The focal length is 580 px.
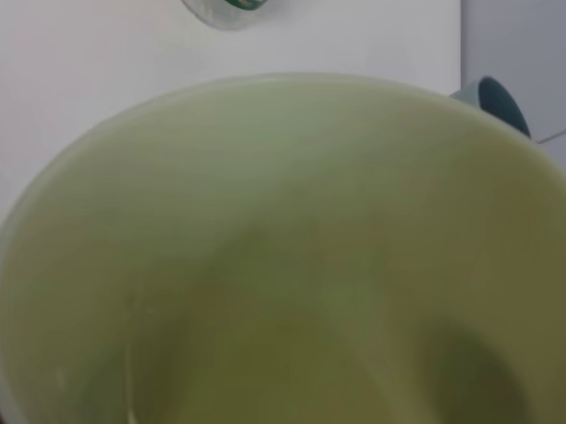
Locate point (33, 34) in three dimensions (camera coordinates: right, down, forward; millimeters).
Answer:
(-126, -89, 291)

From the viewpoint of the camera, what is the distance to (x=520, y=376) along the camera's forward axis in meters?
0.111

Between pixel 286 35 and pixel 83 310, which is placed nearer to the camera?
pixel 83 310

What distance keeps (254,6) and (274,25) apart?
0.243ft

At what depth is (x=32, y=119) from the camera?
10.98 inches

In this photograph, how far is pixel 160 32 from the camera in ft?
1.175

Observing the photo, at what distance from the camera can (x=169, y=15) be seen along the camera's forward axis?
36.7 cm

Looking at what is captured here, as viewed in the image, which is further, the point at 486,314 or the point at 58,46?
the point at 58,46

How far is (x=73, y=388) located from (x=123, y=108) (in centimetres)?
23.7

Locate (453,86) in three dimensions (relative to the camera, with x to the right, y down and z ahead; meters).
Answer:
(0.194, -0.143, 0.666)

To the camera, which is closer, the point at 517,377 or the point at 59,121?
the point at 517,377

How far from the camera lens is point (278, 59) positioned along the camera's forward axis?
1.463ft

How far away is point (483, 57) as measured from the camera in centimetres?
64.9

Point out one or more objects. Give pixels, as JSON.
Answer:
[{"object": "yellow-green cup", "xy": [286, 264]}]

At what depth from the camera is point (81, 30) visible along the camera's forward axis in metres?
0.313

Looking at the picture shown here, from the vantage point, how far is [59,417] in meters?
0.100

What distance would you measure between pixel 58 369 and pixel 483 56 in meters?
0.641

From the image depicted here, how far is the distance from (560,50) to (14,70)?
50.4 cm
